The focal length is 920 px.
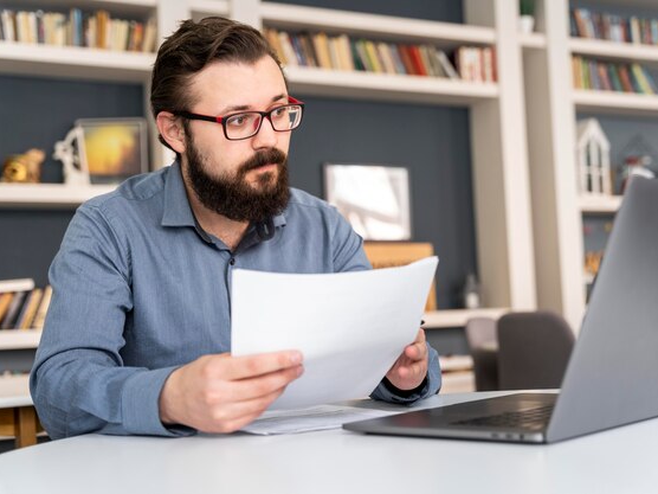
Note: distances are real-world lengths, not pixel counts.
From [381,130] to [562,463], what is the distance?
452 cm

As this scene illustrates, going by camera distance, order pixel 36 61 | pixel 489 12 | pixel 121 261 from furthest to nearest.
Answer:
pixel 489 12 > pixel 36 61 > pixel 121 261

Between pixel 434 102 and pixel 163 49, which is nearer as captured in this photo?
pixel 163 49

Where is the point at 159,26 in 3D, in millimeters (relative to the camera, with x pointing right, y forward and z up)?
(-811, 4422, 1052)

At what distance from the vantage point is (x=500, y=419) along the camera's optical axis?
1120 mm

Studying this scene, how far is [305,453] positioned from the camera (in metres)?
1.03

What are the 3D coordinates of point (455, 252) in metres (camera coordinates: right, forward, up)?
(0.75, 5.46, -0.04)

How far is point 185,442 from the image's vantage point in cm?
115

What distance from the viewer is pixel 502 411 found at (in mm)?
1214

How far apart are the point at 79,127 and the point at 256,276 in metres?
3.65

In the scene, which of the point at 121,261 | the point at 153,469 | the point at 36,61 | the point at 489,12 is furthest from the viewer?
the point at 489,12

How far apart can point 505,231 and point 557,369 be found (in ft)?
5.53

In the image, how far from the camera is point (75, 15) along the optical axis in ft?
14.3

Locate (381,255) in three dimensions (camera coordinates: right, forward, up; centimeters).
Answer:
(29, 503, -5)

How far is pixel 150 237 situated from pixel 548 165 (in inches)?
159

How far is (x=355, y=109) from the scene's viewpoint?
17.2 feet

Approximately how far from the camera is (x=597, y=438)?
102 centimetres

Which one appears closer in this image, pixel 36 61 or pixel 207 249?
pixel 207 249

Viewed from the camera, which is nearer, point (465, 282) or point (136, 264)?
point (136, 264)

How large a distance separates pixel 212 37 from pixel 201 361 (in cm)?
80

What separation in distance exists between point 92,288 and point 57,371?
168mm

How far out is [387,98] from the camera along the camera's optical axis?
526 centimetres

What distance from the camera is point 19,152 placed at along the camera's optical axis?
14.6 ft
